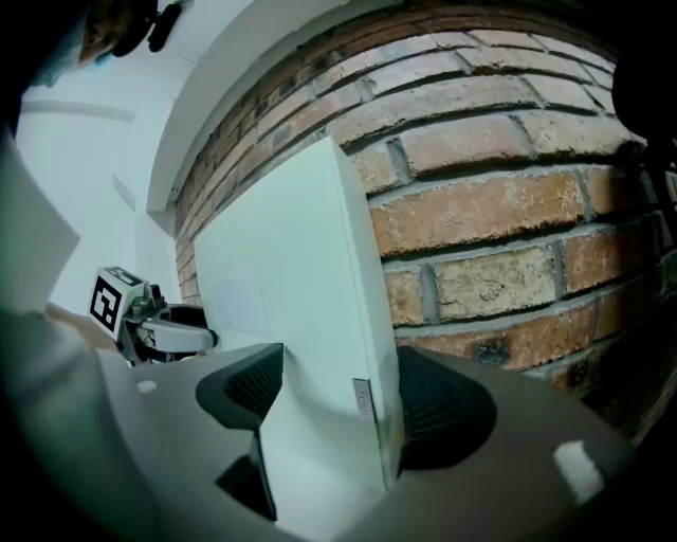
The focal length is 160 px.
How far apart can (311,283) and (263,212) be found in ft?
0.198

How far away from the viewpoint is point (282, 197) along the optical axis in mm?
94

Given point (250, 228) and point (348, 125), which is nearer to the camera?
point (250, 228)

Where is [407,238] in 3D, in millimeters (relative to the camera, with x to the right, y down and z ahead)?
(53, -23, 122)

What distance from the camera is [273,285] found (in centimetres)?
9.9

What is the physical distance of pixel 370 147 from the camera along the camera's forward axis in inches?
5.07

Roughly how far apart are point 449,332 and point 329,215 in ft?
0.415

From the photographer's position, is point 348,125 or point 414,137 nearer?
point 414,137

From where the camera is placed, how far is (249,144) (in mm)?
219

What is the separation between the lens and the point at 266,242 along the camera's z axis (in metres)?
0.099

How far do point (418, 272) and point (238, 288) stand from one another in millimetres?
143

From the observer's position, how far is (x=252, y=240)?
104 mm

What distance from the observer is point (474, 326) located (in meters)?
0.101

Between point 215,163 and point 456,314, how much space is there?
1.735ft

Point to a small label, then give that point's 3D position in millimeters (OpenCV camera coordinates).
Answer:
(364,400), at (13, 74, 74)

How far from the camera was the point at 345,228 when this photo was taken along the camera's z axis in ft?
0.253

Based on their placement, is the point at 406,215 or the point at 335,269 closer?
the point at 335,269

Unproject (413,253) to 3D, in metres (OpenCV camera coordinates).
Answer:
(0.057, -0.011, 0.122)
